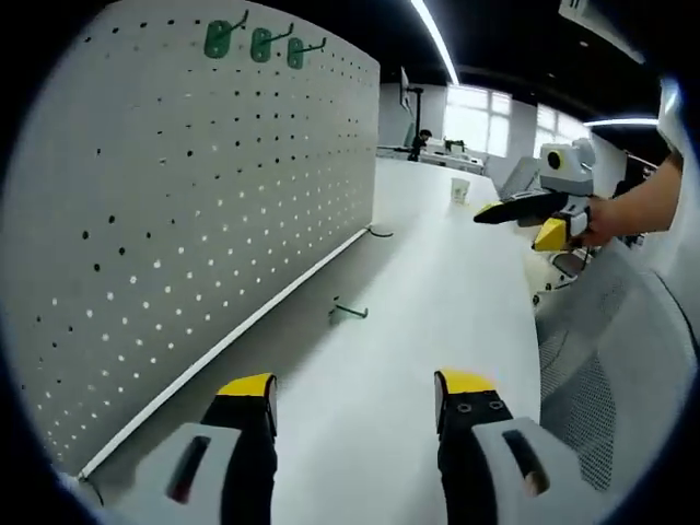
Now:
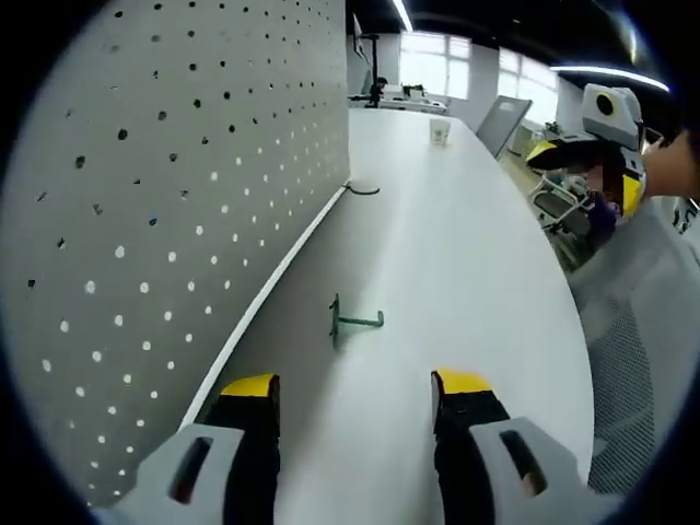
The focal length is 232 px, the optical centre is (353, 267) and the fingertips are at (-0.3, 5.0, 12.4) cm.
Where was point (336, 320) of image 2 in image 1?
[335, 305]
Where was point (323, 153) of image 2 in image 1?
[347, 195]
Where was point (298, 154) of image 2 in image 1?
[322, 195]
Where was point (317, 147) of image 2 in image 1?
[342, 189]
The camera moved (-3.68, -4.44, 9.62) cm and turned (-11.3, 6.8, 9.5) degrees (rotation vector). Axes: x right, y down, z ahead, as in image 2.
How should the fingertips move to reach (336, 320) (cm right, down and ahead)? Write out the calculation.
Same point in image 1: (335, 305)
Lens distortion: small
Corrected for the turn = (335, 305) rotated by (11.3, -6.8, -9.5) degrees = (310, 264)
Shift in y = 264 - 320 = -56 px
Pixels from centre = 264 - 267 = -3 px
Depth = (focal length * move down - pixels from centre * move ahead) / shift = (232 * (-4.44) - (-3) * 9.62) / (-56) = (-1030.08 - (-28.86)) / (-56) = -1001.22 / (-56) = 17.9 cm
Right of the camera = (x - centre x) * depth / focal length = (336 - 353) * 17.9 / 232 = -1.3 cm
Down from the camera = (y - centre y) * depth / focal length = (320 - 267) * 17.9 / 232 = 4.1 cm
From the fingertips = (right, down, depth) - fingertips = (-1.3, 4.1, 17.9) - (-0.3, 5.0, 12.4) = (-1.0, -0.9, 5.5) cm
Between the fingers? no
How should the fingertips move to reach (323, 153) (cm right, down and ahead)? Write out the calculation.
Same point in image 1: (347, 195)
Lens distortion: too large to triangulate
Depth by eye: about 26.7 cm
Right of the camera: about -3.9 cm
Down from the camera: about -14.4 cm
From the fingertips = (right, down, depth) - fingertips = (-3.9, -14.4, 26.7) - (-0.3, 5.0, 12.4) = (-3.6, -19.4, 14.3) cm
Between the fingers? no
